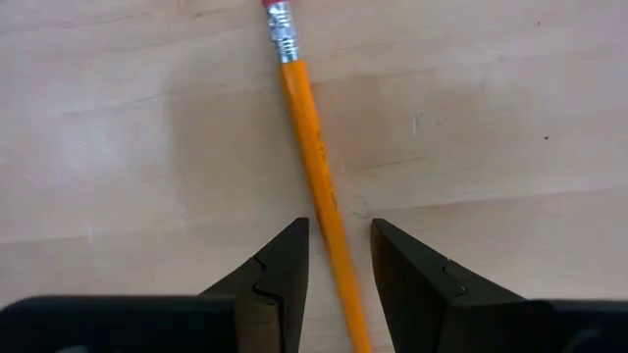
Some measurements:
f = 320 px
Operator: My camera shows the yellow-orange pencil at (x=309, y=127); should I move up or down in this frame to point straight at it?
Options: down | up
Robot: up
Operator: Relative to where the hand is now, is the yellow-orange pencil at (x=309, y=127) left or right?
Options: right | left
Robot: left
